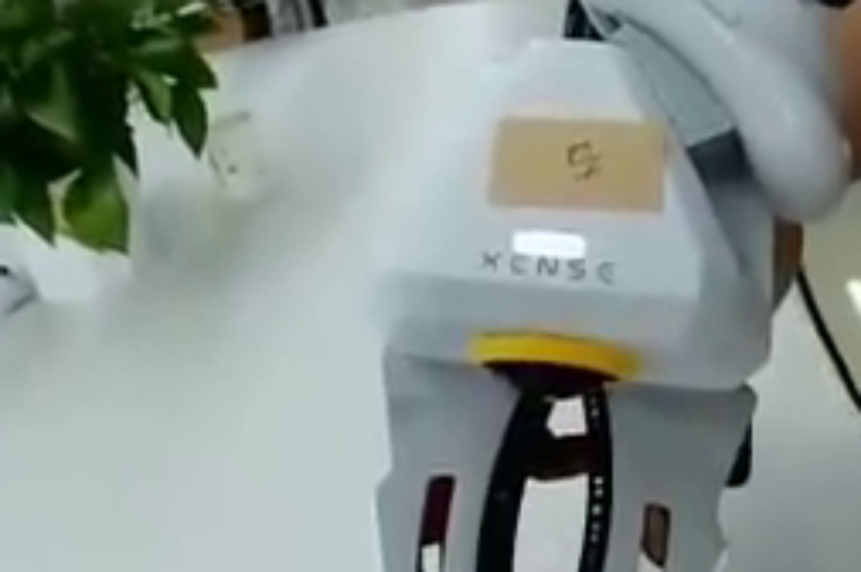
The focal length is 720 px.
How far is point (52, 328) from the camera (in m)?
0.584
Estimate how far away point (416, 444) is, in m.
0.167
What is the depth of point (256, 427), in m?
0.436
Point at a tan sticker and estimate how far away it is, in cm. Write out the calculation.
Pixel: (553, 158)
Opposite edges: (495, 165), (661, 165)
Apparent size = 661 - 495 = 166 px
Real size ≈ 2.5 cm
Depth = focal length * real size / apparent size = 720 * 2.5 / 166 = 10.8 cm
